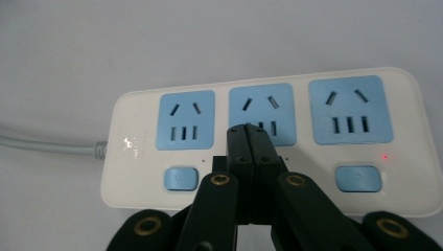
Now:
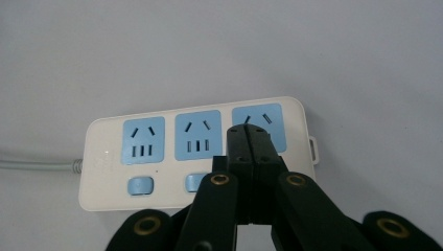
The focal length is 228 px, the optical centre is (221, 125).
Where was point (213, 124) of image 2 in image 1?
[282, 102]
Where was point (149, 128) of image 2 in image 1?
[194, 104]
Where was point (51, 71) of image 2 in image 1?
[76, 43]
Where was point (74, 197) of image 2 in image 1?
[94, 188]
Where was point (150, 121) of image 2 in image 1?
[196, 96]
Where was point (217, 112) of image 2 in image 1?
[288, 86]
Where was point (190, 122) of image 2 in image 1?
[250, 99]
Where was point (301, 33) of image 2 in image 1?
out of view
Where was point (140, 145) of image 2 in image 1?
[181, 126]
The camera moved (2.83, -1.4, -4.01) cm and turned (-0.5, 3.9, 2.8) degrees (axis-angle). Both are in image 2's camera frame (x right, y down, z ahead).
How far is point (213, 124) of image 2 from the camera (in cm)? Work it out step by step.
In image 1: (282, 102)
Lens distortion: small
With the camera's turn undone = (282, 102) rotated by (0.5, -3.9, -2.8) degrees = (264, 98)
Parallax in x = 264 - 213 = 51 px
Pixels from centre = 264 - 221 = 43 px
Depth = (focal length · move right - pixels from centre · move ahead) / parallax = (228 · 2.83 - 43 · (-4.01)) / 51 = (645.24 - (-172.43)) / 51 = 817.67 / 51 = 16.0 cm
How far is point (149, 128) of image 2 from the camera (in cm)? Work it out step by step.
In image 1: (194, 104)
Lens distortion: small
With the camera's turn undone = (194, 104) rotated by (0.5, -3.9, -2.8) degrees = (177, 103)
Parallax in x = 177 - 149 = 28 px
Pixels from centre = 177 - 221 = -44 px
Depth = (focal length · move right - pixels from centre · move ahead) / parallax = (228 · 2.83 - (-44) · (-4.01)) / 28 = (645.24 - 176.44) / 28 = 468.8 / 28 = 16.7 cm
